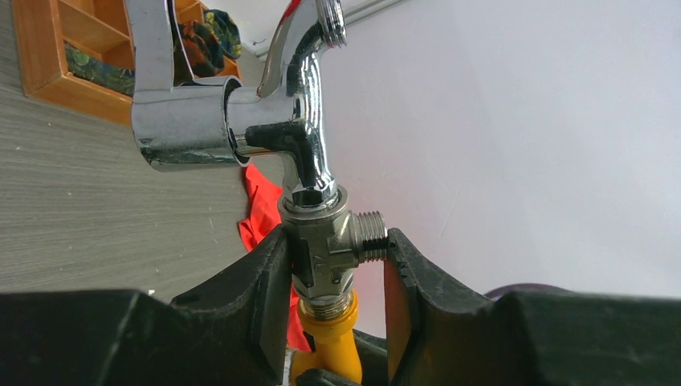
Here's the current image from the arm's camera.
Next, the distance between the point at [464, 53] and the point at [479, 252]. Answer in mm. Approximately 464 millimeters.
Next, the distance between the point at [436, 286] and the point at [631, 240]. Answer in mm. Approximately 859 millimeters.
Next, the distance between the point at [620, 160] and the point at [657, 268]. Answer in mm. Approximately 230 millimeters.
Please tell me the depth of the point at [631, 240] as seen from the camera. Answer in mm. Approximately 712 millimeters.
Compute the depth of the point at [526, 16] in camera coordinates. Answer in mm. Approximately 774 millimeters.
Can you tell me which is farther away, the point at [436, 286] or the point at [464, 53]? The point at [464, 53].
